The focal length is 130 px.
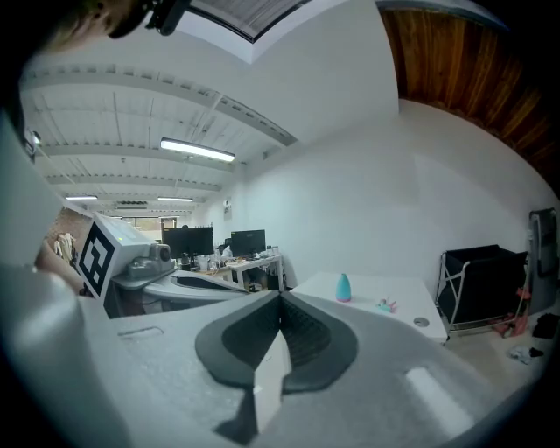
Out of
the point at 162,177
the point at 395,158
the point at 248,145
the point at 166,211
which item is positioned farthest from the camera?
the point at 166,211

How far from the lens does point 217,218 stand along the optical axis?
408.4cm

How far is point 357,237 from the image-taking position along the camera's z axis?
1.543m

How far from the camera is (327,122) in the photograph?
1474 millimetres

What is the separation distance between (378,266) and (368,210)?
0.698m

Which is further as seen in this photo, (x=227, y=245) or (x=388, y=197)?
(x=227, y=245)

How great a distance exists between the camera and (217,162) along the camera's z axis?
9.442 feet

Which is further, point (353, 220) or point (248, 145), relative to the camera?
point (248, 145)

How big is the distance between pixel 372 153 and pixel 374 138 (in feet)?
0.714

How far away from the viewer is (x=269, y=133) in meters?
1.995

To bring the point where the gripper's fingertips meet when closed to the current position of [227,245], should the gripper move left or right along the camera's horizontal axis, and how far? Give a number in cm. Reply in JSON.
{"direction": "left", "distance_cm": 99.6}

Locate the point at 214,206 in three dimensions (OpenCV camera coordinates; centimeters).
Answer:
(-234.1, -66.7, 429.2)

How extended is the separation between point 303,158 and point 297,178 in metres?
0.343

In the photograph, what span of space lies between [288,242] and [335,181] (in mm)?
1265

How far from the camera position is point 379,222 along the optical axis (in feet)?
4.463

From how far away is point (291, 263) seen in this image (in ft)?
7.420

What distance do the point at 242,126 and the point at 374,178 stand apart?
1985mm

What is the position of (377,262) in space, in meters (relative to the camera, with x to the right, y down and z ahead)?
(1.165, 0.450, 1.370)

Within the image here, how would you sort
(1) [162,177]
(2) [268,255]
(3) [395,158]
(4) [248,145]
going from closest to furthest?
(3) [395,158] → (2) [268,255] → (4) [248,145] → (1) [162,177]

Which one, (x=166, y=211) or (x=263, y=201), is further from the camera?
(x=166, y=211)

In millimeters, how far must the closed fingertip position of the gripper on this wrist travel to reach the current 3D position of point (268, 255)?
2071

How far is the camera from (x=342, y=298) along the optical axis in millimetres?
600

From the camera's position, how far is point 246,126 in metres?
1.704

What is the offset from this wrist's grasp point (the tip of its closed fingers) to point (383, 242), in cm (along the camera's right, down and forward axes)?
(121.0, 15.6, 122.0)

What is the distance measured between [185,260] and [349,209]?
2.024m

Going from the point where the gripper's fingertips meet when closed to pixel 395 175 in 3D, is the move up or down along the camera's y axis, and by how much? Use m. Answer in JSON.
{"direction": "up", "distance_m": 0.633}

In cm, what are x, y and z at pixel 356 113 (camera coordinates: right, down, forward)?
(94.5, -141.6, 123.5)
